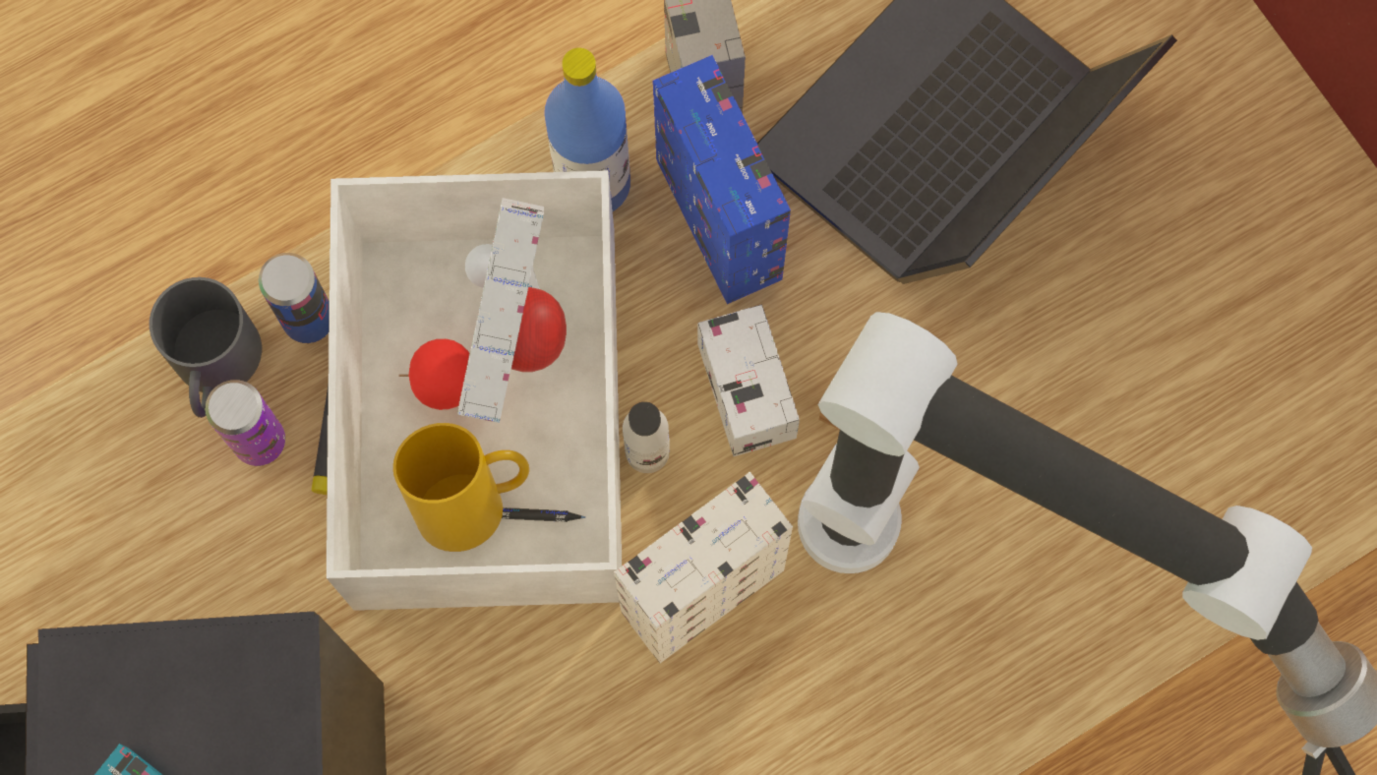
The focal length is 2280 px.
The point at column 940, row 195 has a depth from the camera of 2.30 meters.
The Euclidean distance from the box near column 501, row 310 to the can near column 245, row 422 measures 0.27 meters.
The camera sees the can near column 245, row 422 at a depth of 2.12 meters.
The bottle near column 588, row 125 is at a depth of 2.11 meters.
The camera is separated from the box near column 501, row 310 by 2.07 meters.
